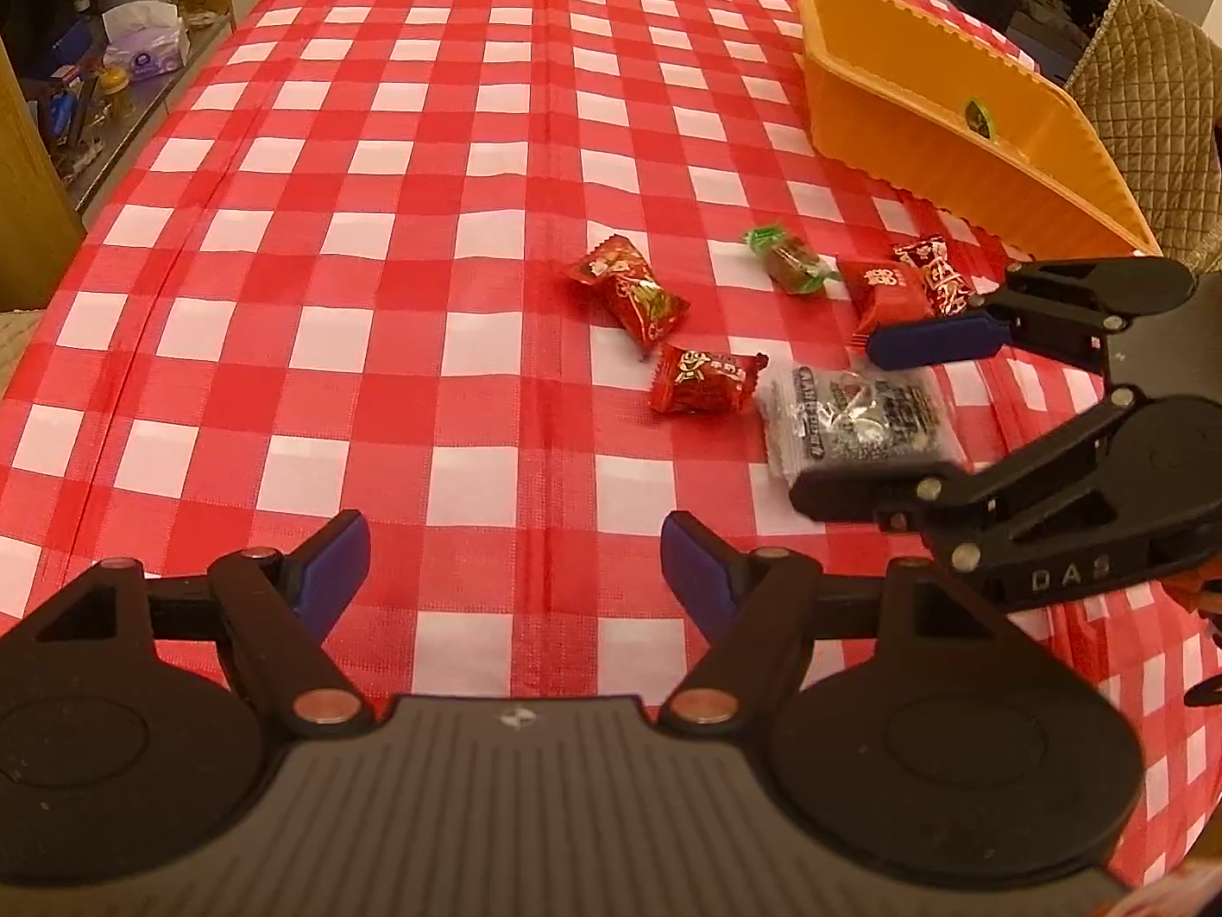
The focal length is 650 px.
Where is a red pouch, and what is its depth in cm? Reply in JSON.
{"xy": [612, 264], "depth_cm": 24.5}
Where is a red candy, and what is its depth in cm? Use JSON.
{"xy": [885, 292], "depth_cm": 24.1}
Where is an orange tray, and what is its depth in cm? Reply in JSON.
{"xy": [866, 81], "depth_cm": 26.0}
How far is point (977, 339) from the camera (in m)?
0.19
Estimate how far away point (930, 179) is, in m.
0.30
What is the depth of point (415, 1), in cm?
40.1
